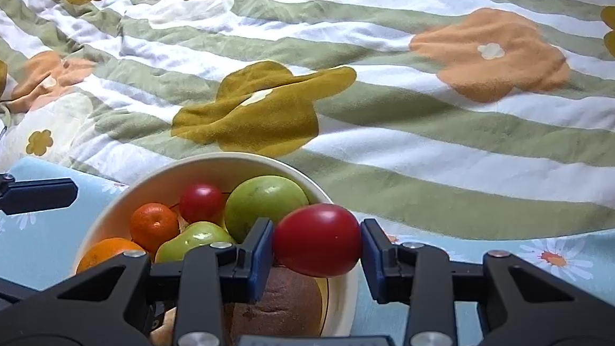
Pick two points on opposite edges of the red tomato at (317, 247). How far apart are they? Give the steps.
Actual size ≈ 2.5 cm
Edge pixels: (317, 204), (317, 277)
Apparent size = 277 - 204 = 73 px
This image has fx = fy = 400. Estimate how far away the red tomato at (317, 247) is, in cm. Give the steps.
Depth = focal length · actual size / apparent size = 400 · 2.5 / 73 = 13.7 cm
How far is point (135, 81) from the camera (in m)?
0.765
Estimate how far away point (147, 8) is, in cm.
96.7
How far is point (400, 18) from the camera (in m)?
0.741
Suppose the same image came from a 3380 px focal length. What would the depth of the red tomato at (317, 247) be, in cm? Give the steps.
Depth = focal length · actual size / apparent size = 3380 · 2.5 / 73 = 115.8 cm
